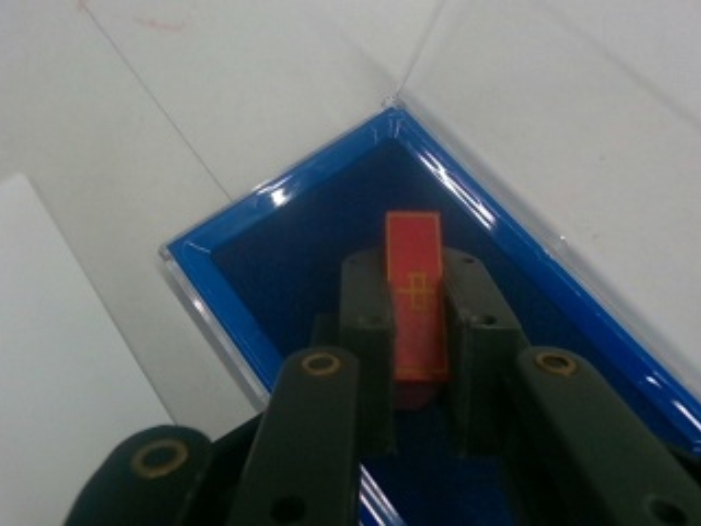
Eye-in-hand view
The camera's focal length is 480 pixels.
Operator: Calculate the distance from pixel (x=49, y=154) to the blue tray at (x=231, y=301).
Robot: approx. 0.090 meters
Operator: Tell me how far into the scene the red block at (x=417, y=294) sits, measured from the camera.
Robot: approx. 0.090 meters
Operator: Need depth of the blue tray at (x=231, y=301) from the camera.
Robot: approx. 0.125 meters
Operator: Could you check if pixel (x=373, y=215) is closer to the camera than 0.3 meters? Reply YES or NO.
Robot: YES
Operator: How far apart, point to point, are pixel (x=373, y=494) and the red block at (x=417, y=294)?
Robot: approx. 0.051 meters
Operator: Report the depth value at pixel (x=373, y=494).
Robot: approx. 0.108 meters
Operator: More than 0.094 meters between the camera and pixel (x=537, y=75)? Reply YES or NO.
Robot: YES
